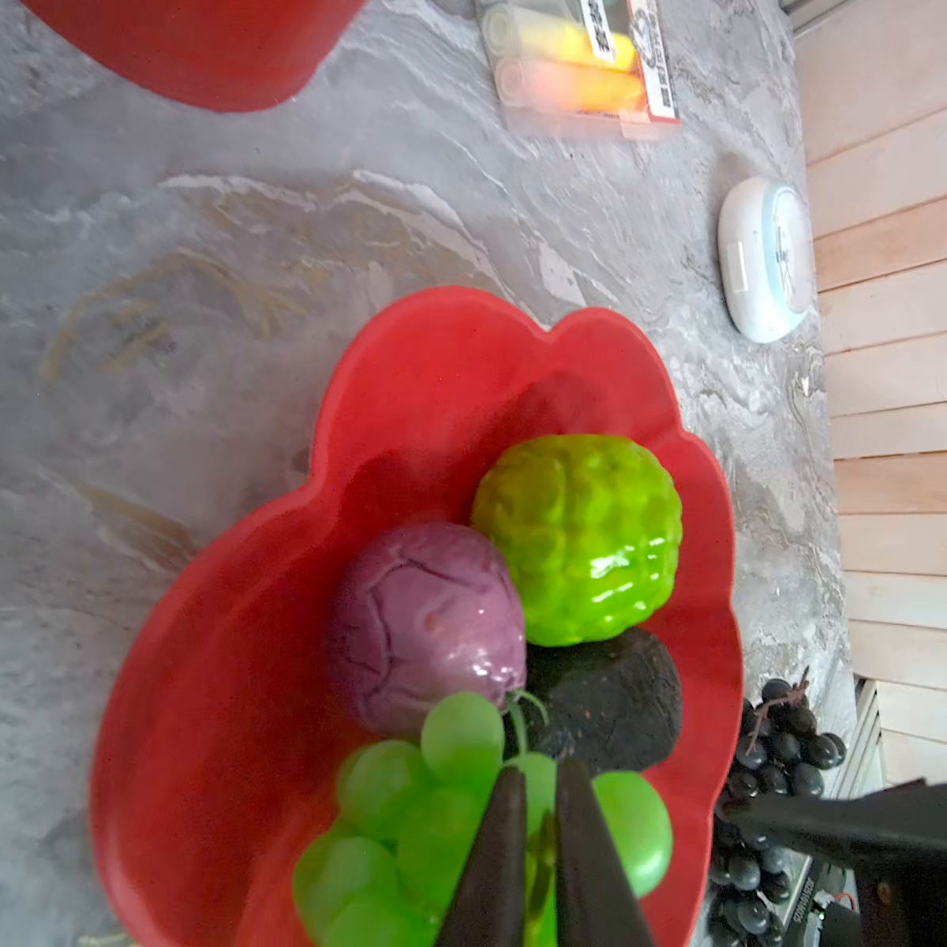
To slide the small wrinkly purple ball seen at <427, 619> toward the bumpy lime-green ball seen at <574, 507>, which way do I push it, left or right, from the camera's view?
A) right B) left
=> A) right
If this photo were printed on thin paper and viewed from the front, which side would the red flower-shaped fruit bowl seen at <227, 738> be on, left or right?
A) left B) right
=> A) left
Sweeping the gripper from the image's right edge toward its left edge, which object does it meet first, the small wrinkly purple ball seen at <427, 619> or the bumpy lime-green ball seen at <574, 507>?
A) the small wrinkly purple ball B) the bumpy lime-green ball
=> B) the bumpy lime-green ball
